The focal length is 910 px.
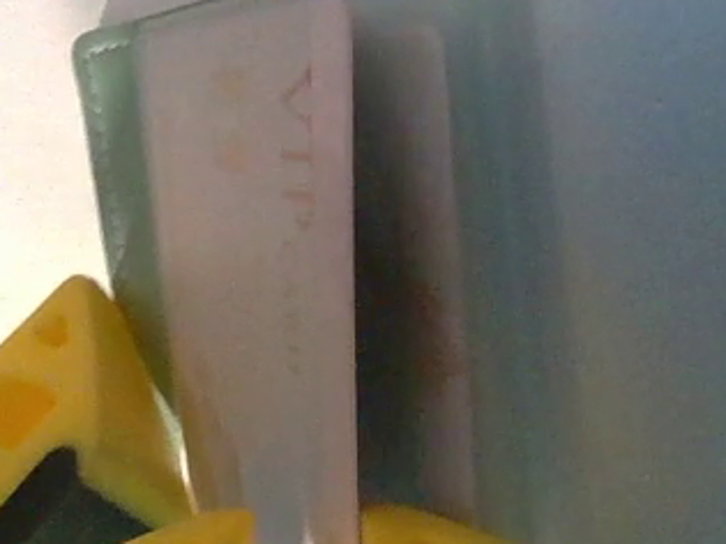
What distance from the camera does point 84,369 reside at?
0.392 ft

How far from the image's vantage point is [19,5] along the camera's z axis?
0.143m

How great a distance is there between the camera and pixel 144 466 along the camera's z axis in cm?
11.4

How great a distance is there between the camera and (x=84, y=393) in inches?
4.56

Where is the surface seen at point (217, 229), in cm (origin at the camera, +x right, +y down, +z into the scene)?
(-1.7, -0.5, 10.4)

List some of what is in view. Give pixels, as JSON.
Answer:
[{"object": "card", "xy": [273, 254]}]

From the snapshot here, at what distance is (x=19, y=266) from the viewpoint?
0.516ft

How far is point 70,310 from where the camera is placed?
12.9 centimetres

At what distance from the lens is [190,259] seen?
0.361 ft

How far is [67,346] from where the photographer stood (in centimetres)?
12.4

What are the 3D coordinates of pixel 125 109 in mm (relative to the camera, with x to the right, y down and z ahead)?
(-34, -23, 128)
